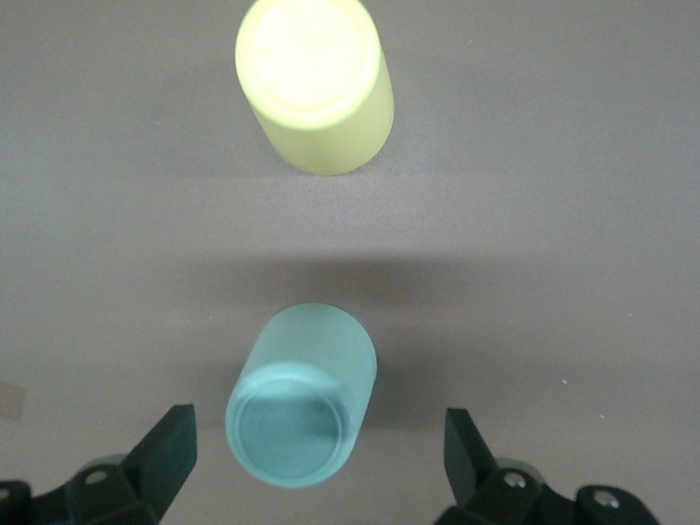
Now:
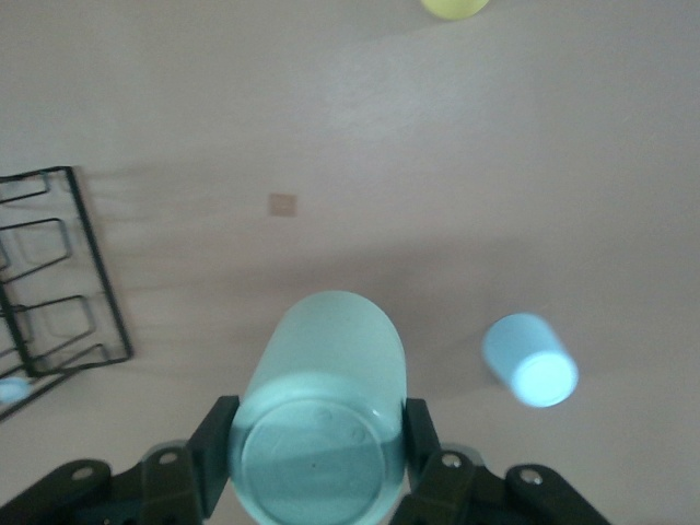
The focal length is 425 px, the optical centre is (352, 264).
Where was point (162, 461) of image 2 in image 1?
on the gripper
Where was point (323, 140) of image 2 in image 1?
[79, 313]
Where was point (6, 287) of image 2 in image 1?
out of view
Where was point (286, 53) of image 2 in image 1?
[41, 166]
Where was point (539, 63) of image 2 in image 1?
[439, 271]
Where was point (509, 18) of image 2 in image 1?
[400, 191]
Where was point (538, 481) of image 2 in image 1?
on the gripper
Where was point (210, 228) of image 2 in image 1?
out of view
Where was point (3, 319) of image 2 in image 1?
out of view
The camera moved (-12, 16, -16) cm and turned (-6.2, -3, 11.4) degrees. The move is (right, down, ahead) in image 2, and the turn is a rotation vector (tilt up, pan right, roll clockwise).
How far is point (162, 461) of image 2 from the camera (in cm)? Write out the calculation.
In image 1: it moves with the camera, so can't triangulate
Estimated depth: about 11.2 cm
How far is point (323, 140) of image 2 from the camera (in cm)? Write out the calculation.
In image 1: (79, 313)
Lens distortion: small
Corrected for the turn = (79, 313) rotated by (6.2, 3, -11.4) degrees = (122, 315)
Shift in x = 122 - 323 = -201 px
Pixels from centre = 122 - 352 = -230 px
Depth = (focal length * move right - pixels from centre * move ahead) / shift = (425 * (-12) - (-230) * (-16)) / (-201) = (-5100 - 3680) / (-201) = -8780 / (-201) = 43.7 cm
